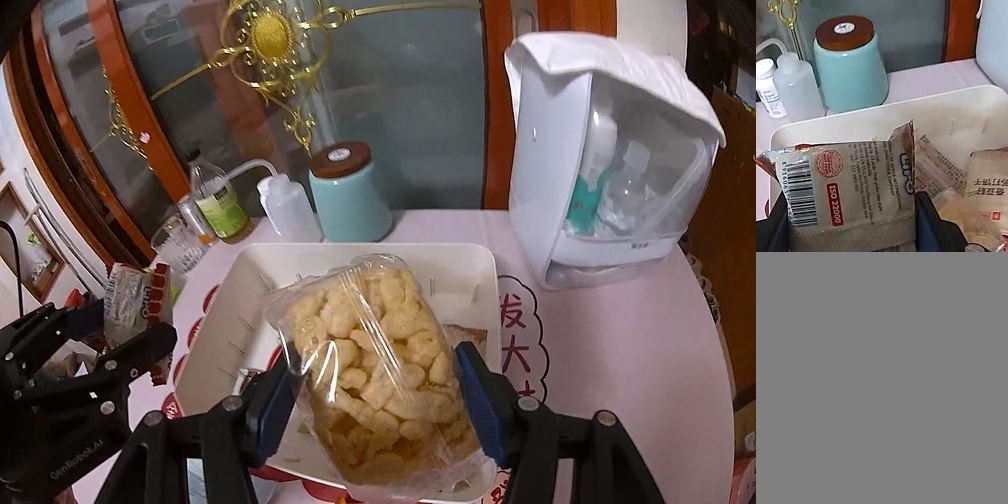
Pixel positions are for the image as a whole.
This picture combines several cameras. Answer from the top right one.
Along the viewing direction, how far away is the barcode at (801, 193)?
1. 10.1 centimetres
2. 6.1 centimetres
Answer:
1.
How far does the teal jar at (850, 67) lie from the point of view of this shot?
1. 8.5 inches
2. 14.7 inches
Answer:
2.
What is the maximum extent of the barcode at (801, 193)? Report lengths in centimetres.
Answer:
2.5 centimetres.
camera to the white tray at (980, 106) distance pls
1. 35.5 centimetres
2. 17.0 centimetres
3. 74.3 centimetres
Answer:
1.
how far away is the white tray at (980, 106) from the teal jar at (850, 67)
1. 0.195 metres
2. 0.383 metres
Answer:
1.
